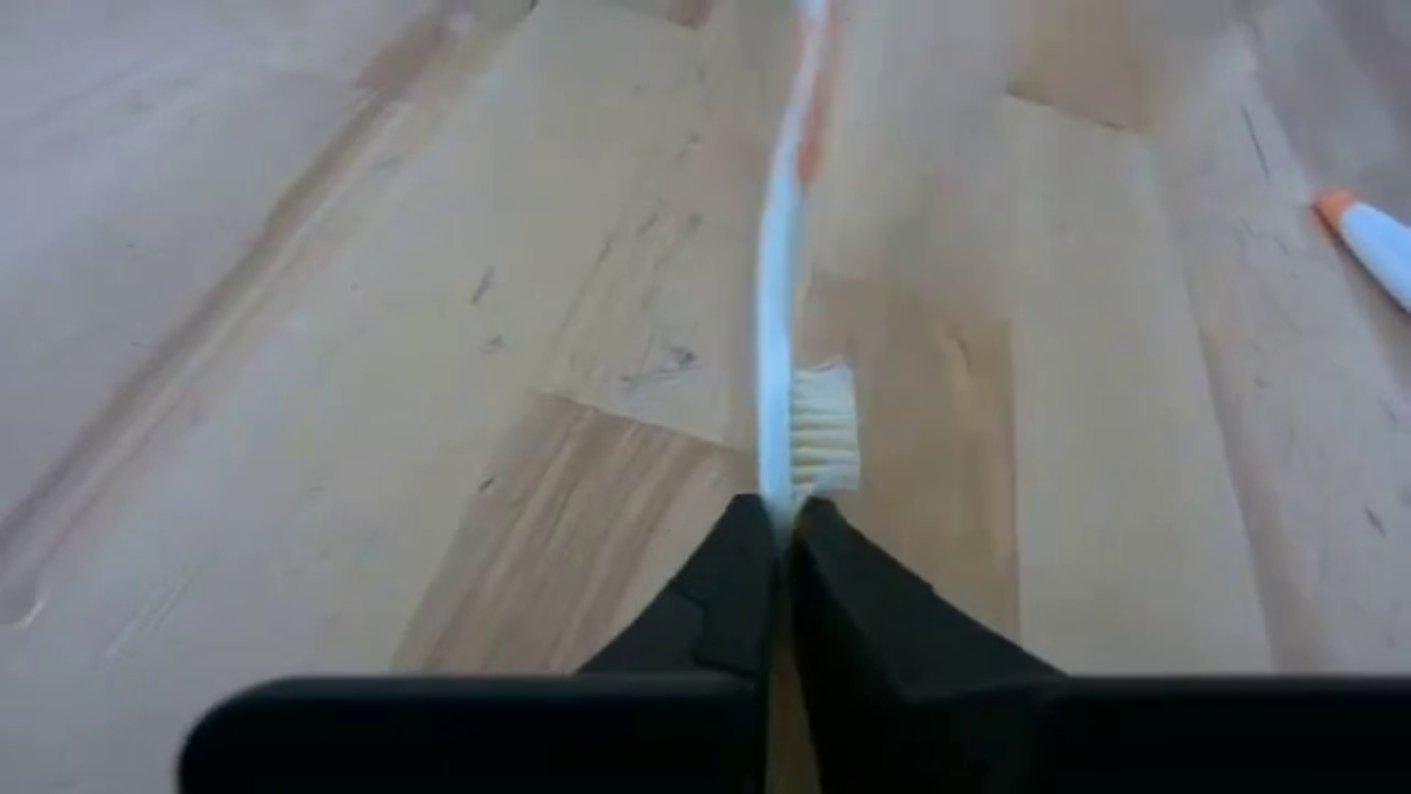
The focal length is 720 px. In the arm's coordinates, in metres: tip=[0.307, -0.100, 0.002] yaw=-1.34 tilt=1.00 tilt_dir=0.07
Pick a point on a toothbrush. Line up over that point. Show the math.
Toothbrush: at (810, 462)
Going straight down, the gripper lands at: (777, 527)
Offset right in the image ≈ 0.004 m
Offset up in the image ≈ 0.008 m
Image right, in the arm's axes = (cos(yaw), sin(yaw)) = (cos(-1.34), sin(-1.34)) = (0.229, -0.973)
Image up, in the arm's axes = (-sin(yaw), cos(yaw)) = (0.973, 0.229)
Move = offset right × image right + offset up × image up = 0.004 × (0.229, -0.973) + 0.008 × (0.973, 0.229) = (0.009, -0.002) m
Target = tip + move = (0.307, -0.100) + (0.009, -0.002) = (0.316, -0.102) m
Length of the move = √(0.009² + (-0.002)²) = 0.009 m
Lined up already (within 0.02 m)? 0.009 < 0.02, so yes
